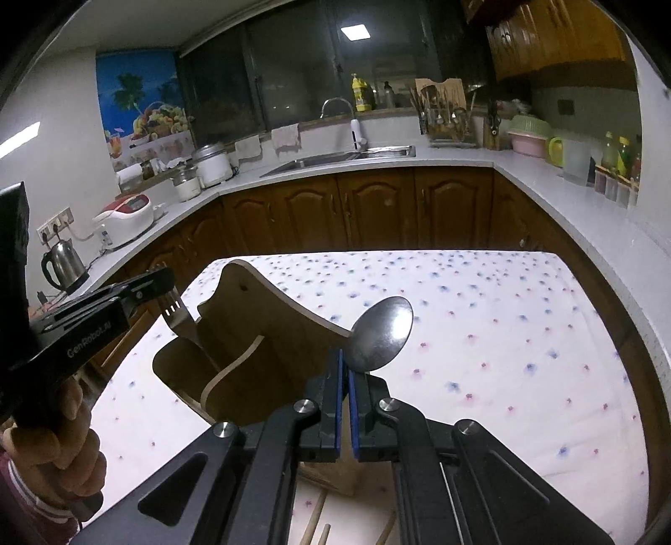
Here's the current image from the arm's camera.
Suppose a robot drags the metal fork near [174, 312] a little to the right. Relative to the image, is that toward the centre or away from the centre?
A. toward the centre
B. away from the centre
A.
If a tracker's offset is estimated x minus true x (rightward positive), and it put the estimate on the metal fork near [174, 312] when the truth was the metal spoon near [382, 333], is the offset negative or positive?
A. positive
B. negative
B.
